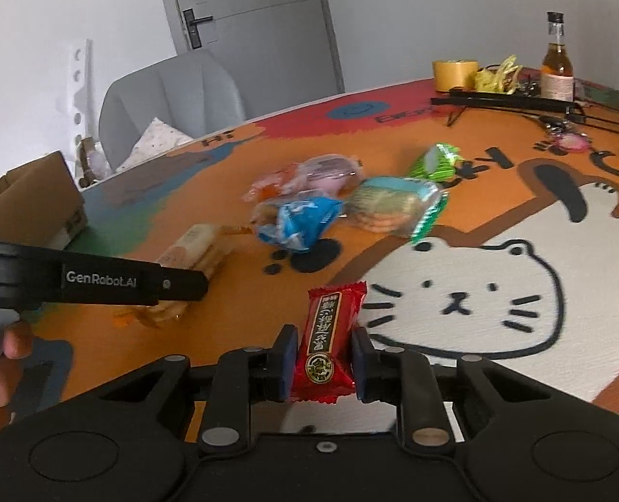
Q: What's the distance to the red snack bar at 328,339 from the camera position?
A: 0.127 m
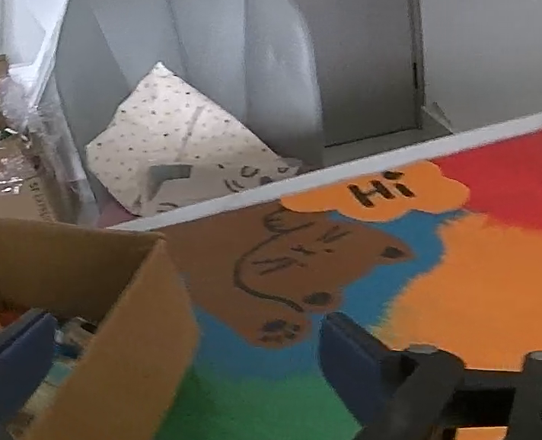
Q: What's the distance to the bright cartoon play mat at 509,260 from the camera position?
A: 0.401 m
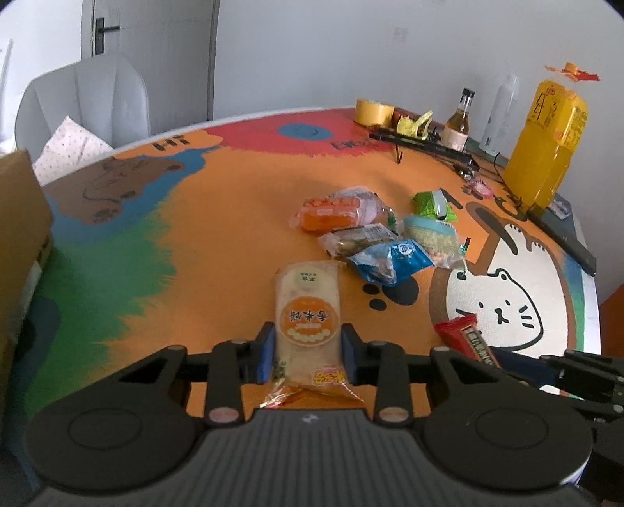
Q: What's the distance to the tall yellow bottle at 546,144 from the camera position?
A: 0.342 m
